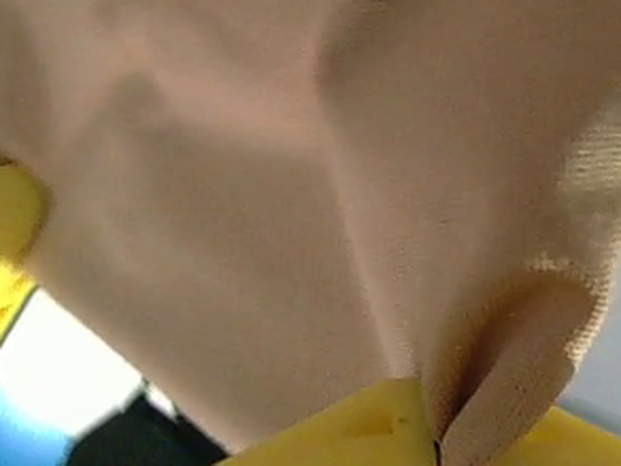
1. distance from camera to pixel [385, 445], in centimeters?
Depth: 7.8 centimeters.
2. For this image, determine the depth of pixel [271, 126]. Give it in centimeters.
Pixel [271, 126] sits about 17.7 centimeters away.
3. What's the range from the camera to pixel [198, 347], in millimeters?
Approximately 215 millimeters.
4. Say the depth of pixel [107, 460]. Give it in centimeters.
Maybe 49.2 centimeters.
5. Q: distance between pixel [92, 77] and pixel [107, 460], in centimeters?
Best guess: 33.1 centimeters.
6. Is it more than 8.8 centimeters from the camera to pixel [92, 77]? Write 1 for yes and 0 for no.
1
